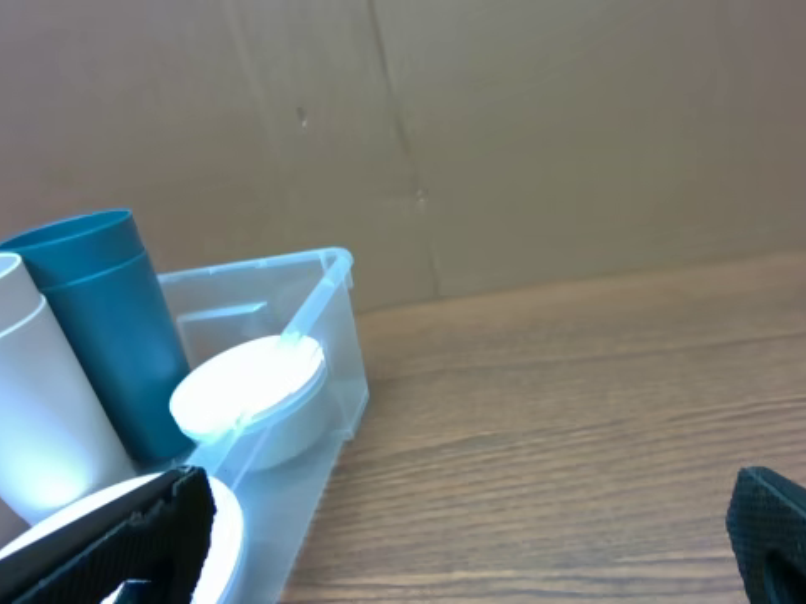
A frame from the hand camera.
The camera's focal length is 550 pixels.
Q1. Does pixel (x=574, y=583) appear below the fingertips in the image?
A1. Yes

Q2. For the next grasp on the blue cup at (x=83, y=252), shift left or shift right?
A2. Left

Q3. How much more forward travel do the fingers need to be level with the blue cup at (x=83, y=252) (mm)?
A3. 287 millimeters

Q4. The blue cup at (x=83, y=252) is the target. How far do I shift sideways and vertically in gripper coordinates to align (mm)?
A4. 271 millimeters left, 57 millimeters down

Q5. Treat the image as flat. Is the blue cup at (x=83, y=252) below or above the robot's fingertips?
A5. Above

